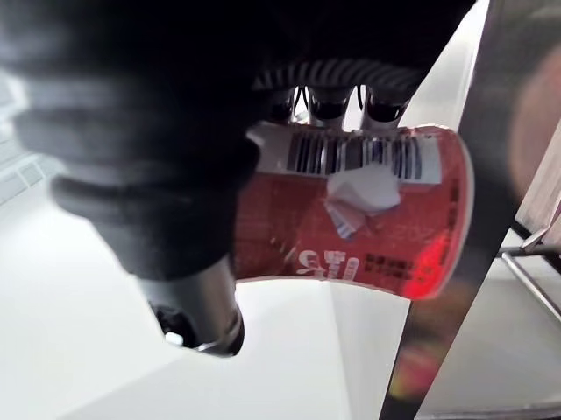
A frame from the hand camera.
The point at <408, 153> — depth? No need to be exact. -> about 90 mm
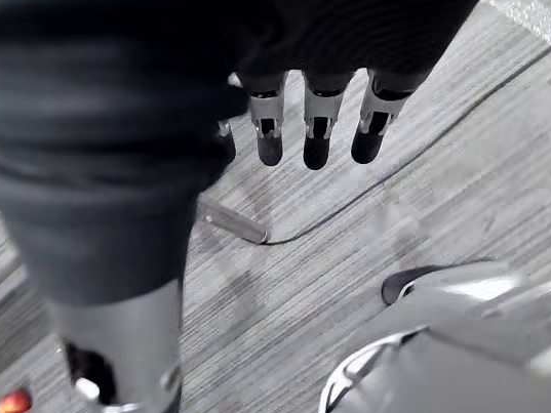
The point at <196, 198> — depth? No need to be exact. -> about 63 mm
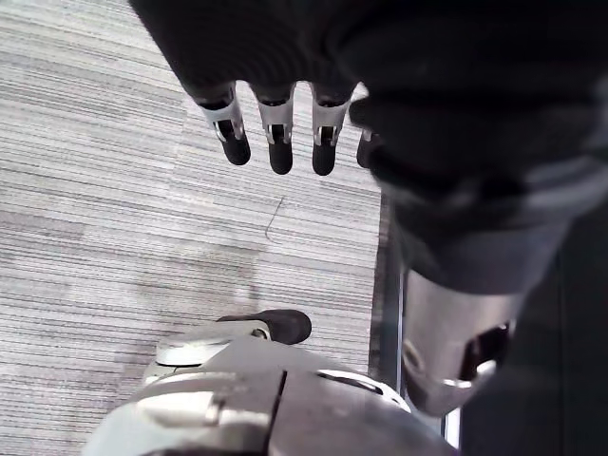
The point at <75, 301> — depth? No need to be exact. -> about 492 mm
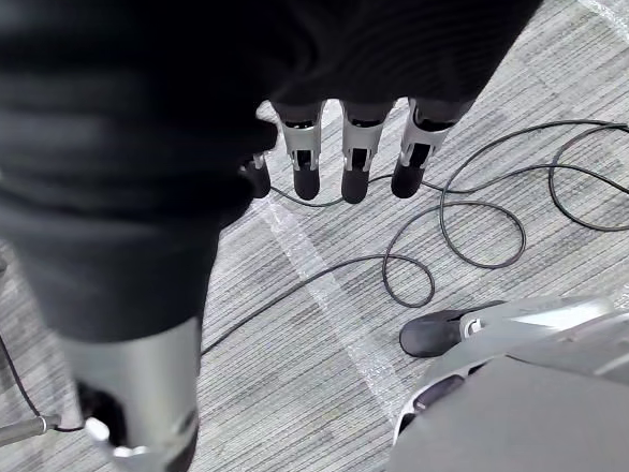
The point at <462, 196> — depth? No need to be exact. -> about 596 mm
